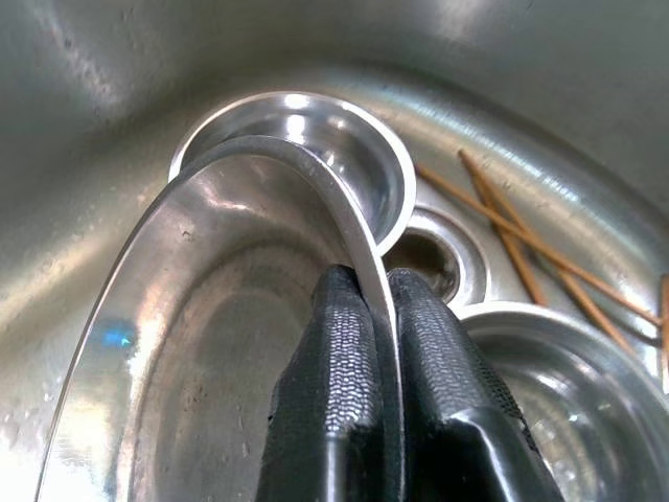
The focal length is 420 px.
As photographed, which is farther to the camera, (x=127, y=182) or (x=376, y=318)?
(x=127, y=182)

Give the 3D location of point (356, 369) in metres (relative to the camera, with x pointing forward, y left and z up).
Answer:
(0.062, -0.003, -0.018)

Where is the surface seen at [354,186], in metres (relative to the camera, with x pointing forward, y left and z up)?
(0.318, -0.015, 0.045)

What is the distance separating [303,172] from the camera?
10.9 cm

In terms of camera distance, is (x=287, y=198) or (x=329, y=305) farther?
(x=287, y=198)

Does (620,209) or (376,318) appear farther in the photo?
(620,209)

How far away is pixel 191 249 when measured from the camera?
18.8 centimetres

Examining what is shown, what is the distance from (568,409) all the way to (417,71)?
273 millimetres

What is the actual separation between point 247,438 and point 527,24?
30.1 cm

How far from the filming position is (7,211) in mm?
265

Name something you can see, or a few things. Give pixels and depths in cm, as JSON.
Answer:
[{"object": "small steel bowl", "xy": [336, 157], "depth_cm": 32.8}, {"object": "drain", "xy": [433, 257], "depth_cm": 31.8}]

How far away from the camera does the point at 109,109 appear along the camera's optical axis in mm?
276

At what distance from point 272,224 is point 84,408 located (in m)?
0.125

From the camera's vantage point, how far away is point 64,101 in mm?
250

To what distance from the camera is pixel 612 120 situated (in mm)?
288

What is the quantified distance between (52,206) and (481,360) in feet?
1.031

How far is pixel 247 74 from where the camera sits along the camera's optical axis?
32.8 centimetres

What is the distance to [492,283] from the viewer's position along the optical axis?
11.91 inches
